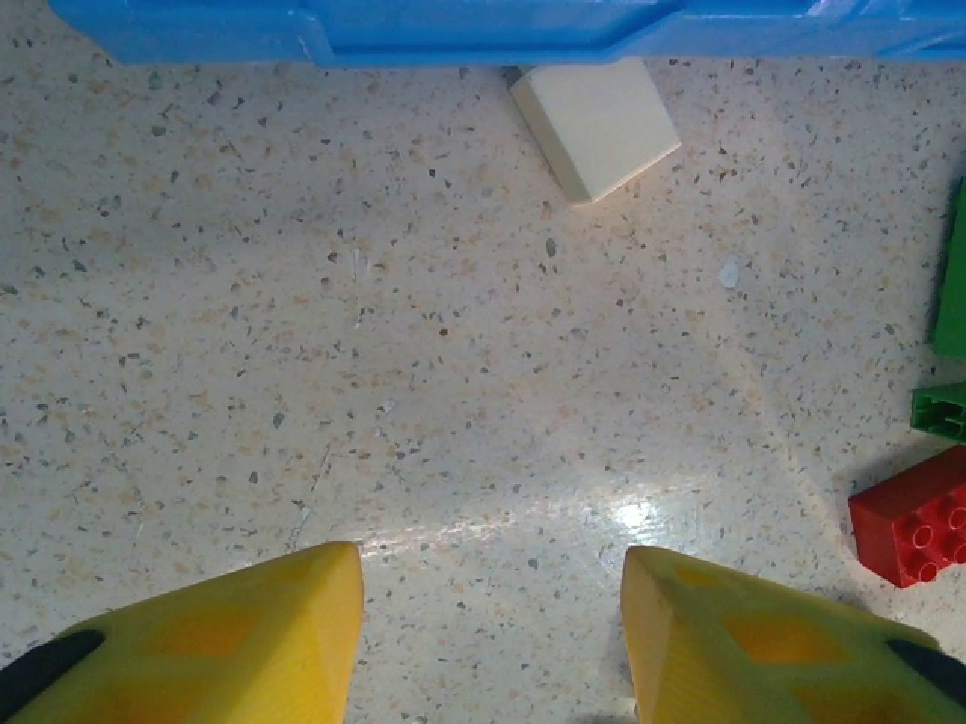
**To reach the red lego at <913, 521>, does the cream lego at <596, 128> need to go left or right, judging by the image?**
Right.

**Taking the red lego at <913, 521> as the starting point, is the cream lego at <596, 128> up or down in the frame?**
Up.

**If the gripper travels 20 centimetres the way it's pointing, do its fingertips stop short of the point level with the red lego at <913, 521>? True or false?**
False.

